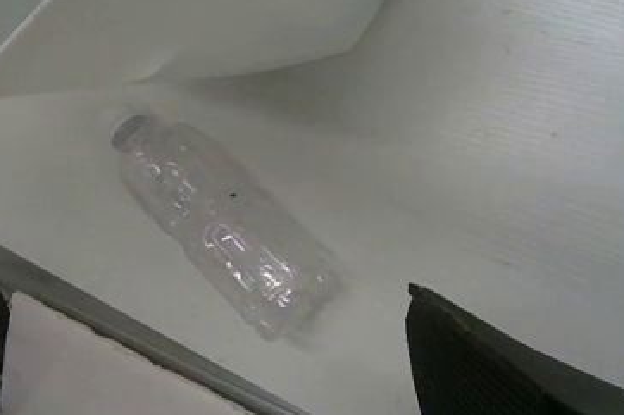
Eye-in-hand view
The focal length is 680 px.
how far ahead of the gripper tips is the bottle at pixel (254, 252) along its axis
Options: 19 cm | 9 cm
19 cm
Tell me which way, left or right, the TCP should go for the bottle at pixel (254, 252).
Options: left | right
right
